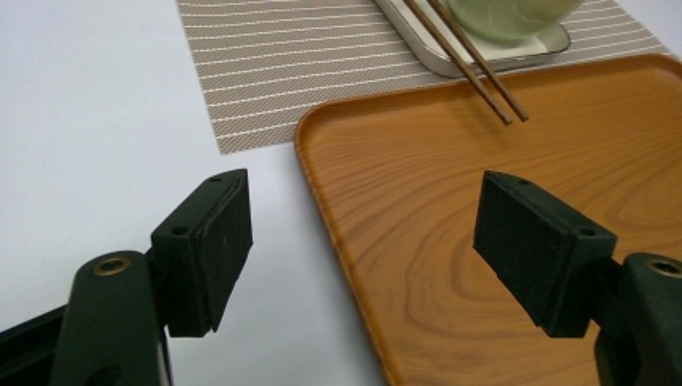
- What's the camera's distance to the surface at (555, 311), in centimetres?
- 7.7 cm
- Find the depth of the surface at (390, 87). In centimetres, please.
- 24.8 cm
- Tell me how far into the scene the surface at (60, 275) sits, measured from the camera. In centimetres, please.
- 14.6 cm
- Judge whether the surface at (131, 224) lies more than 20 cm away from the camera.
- no
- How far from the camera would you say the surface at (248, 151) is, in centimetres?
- 19.9 cm
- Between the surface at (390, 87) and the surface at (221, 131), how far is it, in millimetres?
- 120 mm
